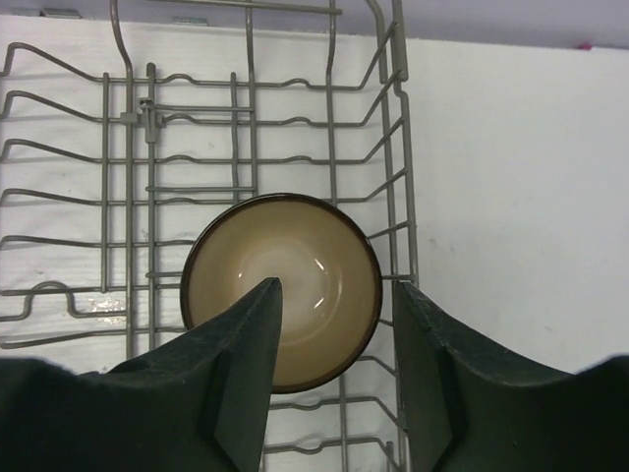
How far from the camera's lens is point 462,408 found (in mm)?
63

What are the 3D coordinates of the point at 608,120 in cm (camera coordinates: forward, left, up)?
(35.5, -26.0, 10.2)

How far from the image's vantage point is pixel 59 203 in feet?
0.970

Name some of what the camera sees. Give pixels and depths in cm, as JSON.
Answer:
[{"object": "dark brown bowl", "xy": [314, 265], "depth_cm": 29.2}, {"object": "dish rack", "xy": [128, 147], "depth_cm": 30.1}]

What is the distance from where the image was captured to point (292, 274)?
300 mm

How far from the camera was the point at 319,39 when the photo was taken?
326mm

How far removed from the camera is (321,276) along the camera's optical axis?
28.9 centimetres

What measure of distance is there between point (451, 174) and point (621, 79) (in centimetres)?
19.3

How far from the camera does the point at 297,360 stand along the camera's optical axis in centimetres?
25.7

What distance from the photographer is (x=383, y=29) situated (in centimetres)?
27.3

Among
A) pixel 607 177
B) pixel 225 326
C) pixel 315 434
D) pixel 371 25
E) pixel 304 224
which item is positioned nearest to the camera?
pixel 225 326

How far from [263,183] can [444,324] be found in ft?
0.761

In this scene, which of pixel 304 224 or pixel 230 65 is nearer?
pixel 304 224

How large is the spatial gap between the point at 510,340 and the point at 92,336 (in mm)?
302

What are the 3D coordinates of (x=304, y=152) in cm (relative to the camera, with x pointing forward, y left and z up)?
(31.7, 0.7, 6.1)

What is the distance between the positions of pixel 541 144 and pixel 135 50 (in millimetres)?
324

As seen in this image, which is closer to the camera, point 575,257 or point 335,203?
point 335,203

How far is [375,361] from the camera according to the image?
12.18 inches
